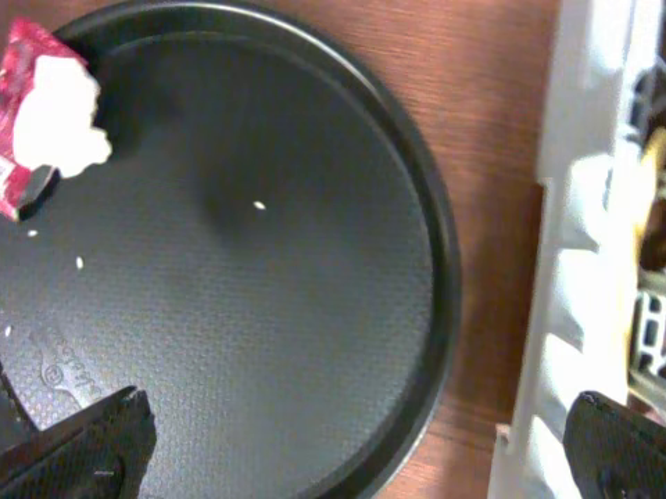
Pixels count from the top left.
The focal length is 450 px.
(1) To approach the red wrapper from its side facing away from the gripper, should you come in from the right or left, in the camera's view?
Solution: Left.
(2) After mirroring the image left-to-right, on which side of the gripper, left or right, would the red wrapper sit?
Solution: Right.
